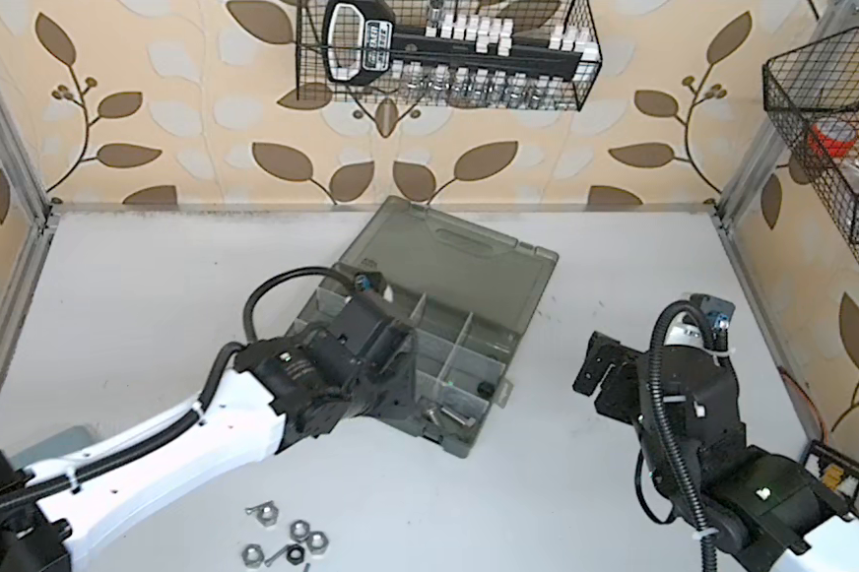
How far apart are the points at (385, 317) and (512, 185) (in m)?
0.695
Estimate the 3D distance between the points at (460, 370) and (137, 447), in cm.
61.9
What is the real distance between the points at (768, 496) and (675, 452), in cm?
7.1
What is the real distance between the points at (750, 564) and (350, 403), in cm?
32.2
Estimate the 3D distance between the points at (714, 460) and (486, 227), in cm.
67.5
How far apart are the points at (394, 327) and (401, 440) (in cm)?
38.3
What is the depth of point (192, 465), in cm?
49.7
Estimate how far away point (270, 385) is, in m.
0.562
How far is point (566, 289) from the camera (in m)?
1.114
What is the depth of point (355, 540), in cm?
88.7
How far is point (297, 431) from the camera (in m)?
0.569
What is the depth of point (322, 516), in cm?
89.5
